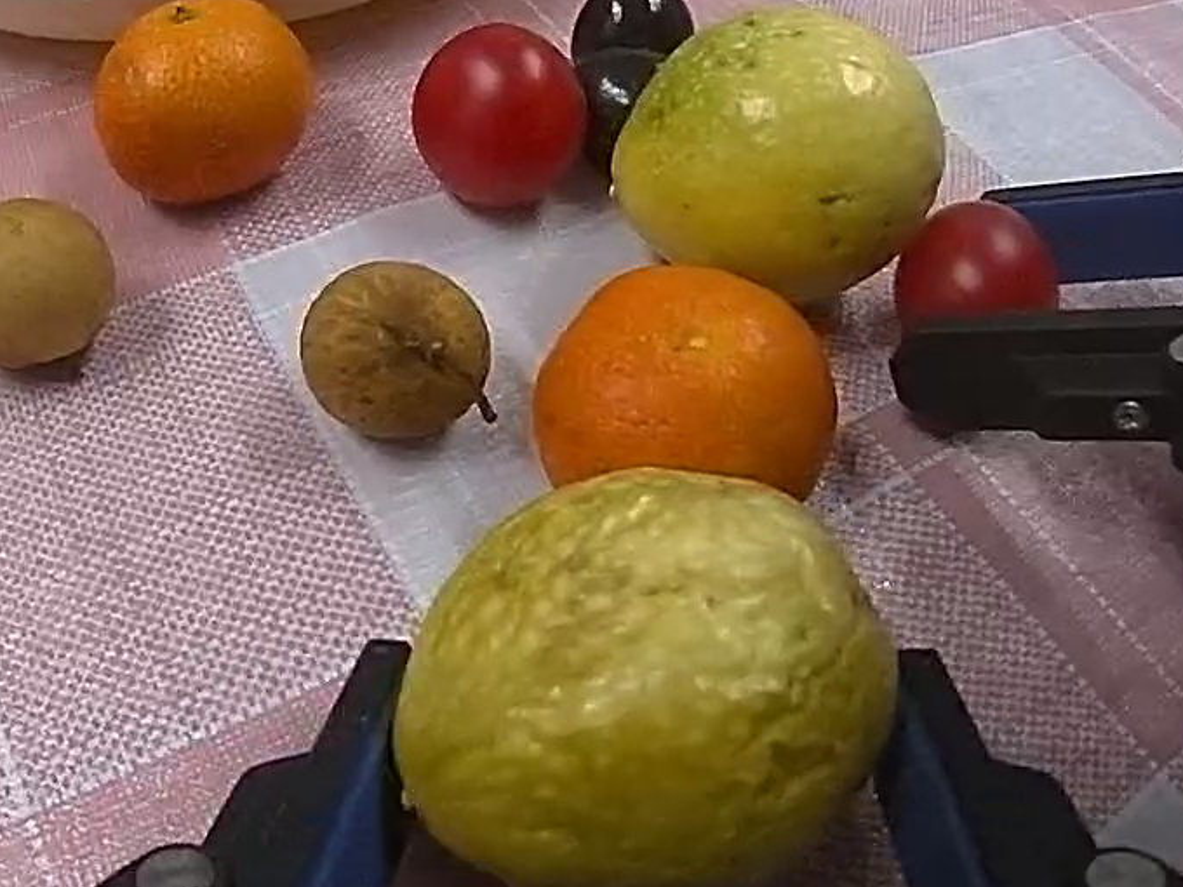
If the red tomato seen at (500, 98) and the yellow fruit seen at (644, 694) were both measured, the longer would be the yellow fruit.
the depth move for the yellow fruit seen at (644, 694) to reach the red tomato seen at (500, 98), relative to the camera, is farther
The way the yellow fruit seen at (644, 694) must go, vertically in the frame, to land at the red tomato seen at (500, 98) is up.
